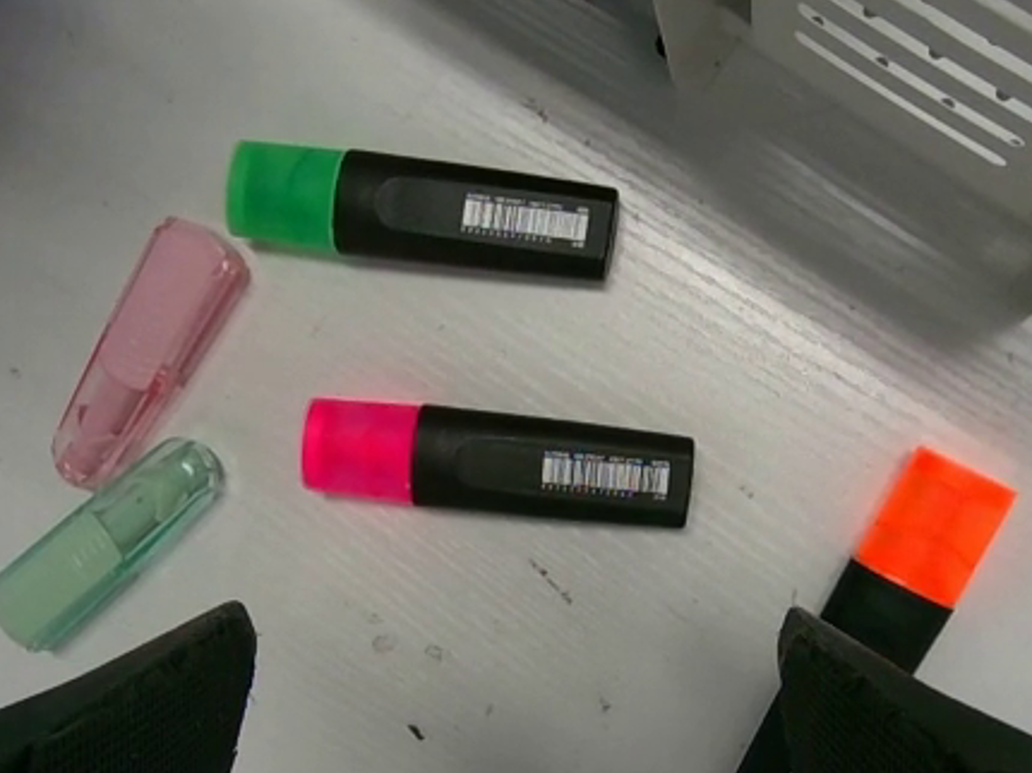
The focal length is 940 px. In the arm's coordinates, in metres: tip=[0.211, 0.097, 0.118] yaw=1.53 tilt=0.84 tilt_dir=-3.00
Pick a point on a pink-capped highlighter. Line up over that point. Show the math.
Pink-capped highlighter: at (186, 284)
Spot straight below the gripper: (609, 555)
Error right in the picture ≈ -0.118 m
Error up in the picture ≈ 0.074 m
Picture right, in the arm's axes = (cos(yaw), sin(yaw)) = (cos(1.53), sin(1.53)) = (0.041, 0.999)
Picture up, in the arm's axes = (-sin(yaw), cos(yaw)) = (-0.999, 0.041)
Move = error right × picture right + error up × picture up = -0.118 × (0.041, 0.999) + 0.074 × (-0.999, 0.041) = (-0.079, -0.115) m
Goal = tip + move = (0.211, 0.097) + (-0.079, -0.115) = (0.132, -0.018) m
Length of the move = √((-0.079)² + (-0.115)²) = 0.140 m
Lined up before moving (within 0.02 m)? 0.140 ≥ 0.02, so no
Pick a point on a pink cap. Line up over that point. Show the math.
Pink cap: at (356, 445)
Spot straight below the gripper: (609, 555)
Error right in the picture ≈ -0.066 m
Error up in the picture ≈ 0.029 m
Picture right, in the arm's axes = (cos(yaw), sin(yaw)) = (cos(1.53), sin(1.53)) = (0.041, 0.999)
Picture up, in the arm's axes = (-sin(yaw), cos(yaw)) = (-0.999, 0.041)
Move = error right × picture right + error up × picture up = -0.066 × (0.041, 0.999) + 0.029 × (-0.999, 0.041) = (-0.032, -0.065) m
Goal = tip + move = (0.211, 0.097) + (-0.032, -0.065) = (0.179, 0.032) m
Length of the move = √((-0.032)² + (-0.065)²) = 0.072 m
Lined up before moving (within 0.02 m)? 0.072 ≥ 0.02, so no
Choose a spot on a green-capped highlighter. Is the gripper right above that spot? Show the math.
Green-capped highlighter: at (54, 589)
Spot straight below the gripper: (609, 555)
Error right in the picture ≈ -0.165 m
Error up in the picture ≈ -0.014 m
Picture right, in the arm's axes = (cos(yaw), sin(yaw)) = (cos(1.53), sin(1.53)) = (0.041, 0.999)
Picture up, in the arm's axes = (-sin(yaw), cos(yaw)) = (-0.999, 0.041)
Move = error right × picture right + error up × picture up = -0.165 × (0.041, 0.999) + (-0.014) × (-0.999, 0.041) = (0.007, -0.165) m
Goal = tip + move = (0.211, 0.097) + (0.007, -0.165) = (0.218, -0.068) m
Length of the move = √(0.007² + (-0.165)²) = 0.165 m
Lined up (within 0.02 m)? 0.165 ≥ 0.02, so no
